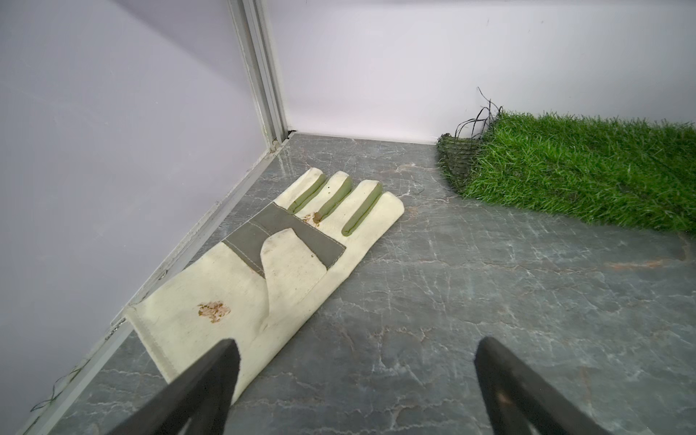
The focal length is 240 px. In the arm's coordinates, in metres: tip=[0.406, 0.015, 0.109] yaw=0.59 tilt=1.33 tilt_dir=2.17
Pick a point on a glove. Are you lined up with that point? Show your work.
Glove: pixel (259, 283)
Going straight down, the gripper lands at: (355, 419)
Gap right in the image: about -0.086 m
Gap up in the image: about 0.093 m
Image right, in the arm's axes = (cos(yaw), sin(yaw)) = (cos(0.59), sin(0.59)) = (0.831, 0.556)
Image up, in the arm's axes = (-sin(yaw), cos(yaw)) = (-0.556, 0.831)
Move = gap right * image right + gap up * image up = -0.086 * (0.831, 0.556) + 0.093 * (-0.556, 0.831) = (-0.123, 0.029) m
New position = tip + move = (0.406, 0.015) + (-0.123, 0.029) = (0.283, 0.044) m
Distance to move = sqrt((-0.123)^2 + 0.029^2) = 0.126 m
Lined up (within 0.02 m)? 0.126 >= 0.02, so no
